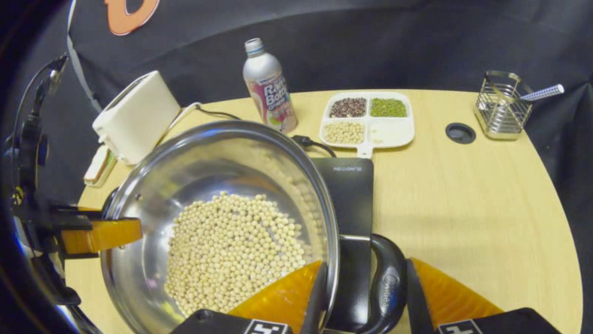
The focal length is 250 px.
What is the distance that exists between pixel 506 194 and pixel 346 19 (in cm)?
49.4

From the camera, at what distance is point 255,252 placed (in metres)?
0.22

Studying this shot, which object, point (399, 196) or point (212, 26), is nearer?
point (399, 196)

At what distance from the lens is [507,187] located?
0.806 feet

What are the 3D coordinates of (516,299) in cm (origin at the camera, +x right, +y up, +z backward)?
(22.8, -17.5, -14.7)

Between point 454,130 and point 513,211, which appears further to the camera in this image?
point 454,130

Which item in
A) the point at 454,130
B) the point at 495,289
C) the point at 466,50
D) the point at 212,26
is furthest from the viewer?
the point at 212,26

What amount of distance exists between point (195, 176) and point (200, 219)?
0.05 metres

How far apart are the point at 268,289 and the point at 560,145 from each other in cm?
94.4

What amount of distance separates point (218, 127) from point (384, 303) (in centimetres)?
21.4

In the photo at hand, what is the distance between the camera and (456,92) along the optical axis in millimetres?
413

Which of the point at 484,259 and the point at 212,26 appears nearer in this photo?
the point at 484,259

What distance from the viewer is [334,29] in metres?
0.46

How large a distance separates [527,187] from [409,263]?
278 millimetres

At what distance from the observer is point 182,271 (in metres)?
0.22

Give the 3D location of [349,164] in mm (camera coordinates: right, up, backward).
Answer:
(67, 3, -303)

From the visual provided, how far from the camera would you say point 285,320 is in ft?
0.27

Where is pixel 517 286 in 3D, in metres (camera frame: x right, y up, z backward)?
(0.235, -0.160, -0.157)

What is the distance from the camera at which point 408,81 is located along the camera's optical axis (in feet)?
1.74

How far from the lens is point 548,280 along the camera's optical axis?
0.14 m

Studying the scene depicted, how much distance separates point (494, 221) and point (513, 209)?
0.04 meters

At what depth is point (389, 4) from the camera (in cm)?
37.7

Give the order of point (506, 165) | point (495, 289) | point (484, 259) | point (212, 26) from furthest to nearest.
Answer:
point (212, 26) > point (506, 165) > point (484, 259) > point (495, 289)
